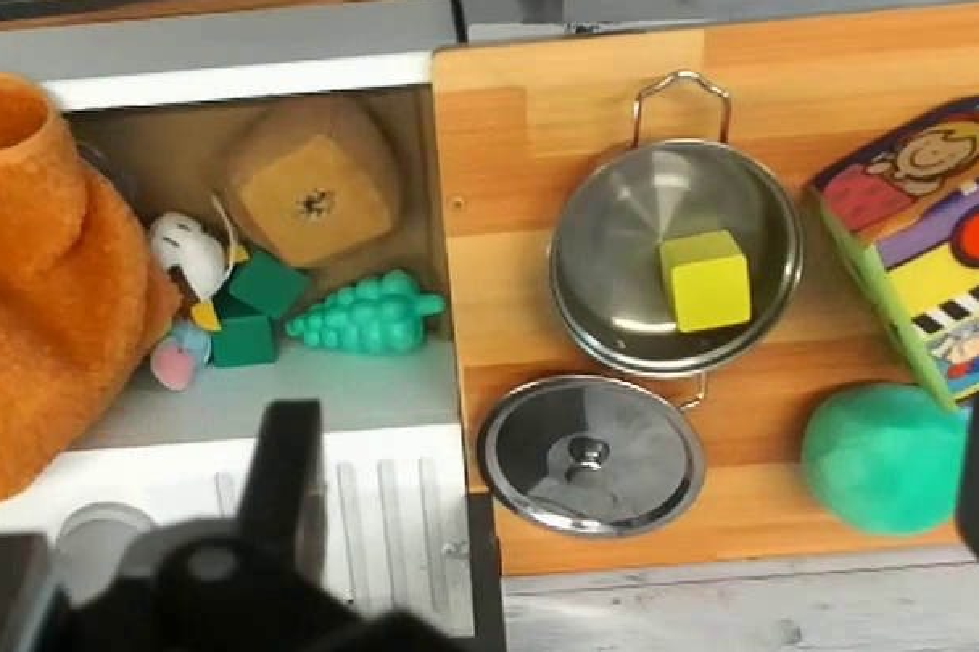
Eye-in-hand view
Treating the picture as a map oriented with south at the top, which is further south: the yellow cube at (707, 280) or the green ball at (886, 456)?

the yellow cube

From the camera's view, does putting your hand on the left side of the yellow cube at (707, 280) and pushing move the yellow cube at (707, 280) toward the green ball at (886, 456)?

yes

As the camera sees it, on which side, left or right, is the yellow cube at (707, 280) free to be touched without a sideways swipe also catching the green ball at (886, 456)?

left

